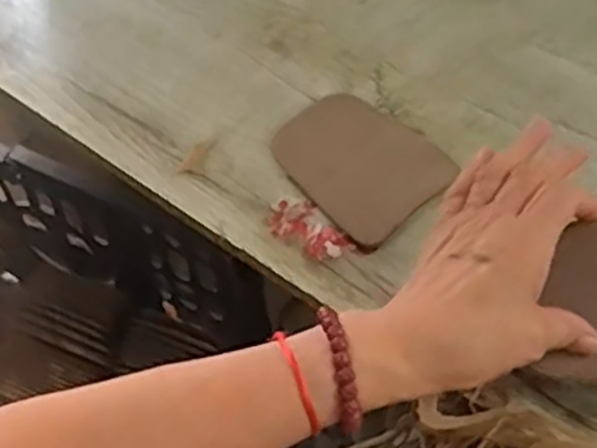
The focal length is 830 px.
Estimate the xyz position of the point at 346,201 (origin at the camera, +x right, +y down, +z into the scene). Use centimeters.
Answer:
(3.2, -1.5, 54.5)

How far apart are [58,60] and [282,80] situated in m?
0.176

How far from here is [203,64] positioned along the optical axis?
24.77 inches

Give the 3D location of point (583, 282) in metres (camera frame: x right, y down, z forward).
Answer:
(0.149, 0.031, 0.432)

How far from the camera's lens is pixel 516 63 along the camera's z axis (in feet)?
1.996

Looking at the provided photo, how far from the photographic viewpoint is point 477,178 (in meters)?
0.439

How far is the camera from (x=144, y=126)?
1.954 feet

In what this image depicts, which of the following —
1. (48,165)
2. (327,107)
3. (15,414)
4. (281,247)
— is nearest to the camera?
(15,414)

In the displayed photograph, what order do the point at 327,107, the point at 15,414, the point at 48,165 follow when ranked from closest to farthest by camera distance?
the point at 15,414 < the point at 327,107 < the point at 48,165

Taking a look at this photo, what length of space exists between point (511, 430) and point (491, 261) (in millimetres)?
107

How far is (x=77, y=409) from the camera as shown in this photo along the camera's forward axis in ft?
1.130

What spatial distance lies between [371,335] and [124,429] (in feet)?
0.386

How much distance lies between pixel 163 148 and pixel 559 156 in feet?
0.892

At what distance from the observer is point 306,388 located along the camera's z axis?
366 mm

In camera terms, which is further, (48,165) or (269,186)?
(48,165)

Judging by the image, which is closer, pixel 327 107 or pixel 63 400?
pixel 63 400

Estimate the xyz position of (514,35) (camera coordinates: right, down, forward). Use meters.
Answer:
(0.162, -0.142, 0.625)

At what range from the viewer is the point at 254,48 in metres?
0.639

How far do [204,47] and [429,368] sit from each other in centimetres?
35.6

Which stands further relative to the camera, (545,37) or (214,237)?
(545,37)

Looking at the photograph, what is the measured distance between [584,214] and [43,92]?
16.04 inches

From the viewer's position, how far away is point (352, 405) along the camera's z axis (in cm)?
36.7

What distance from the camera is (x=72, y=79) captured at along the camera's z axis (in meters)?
0.632
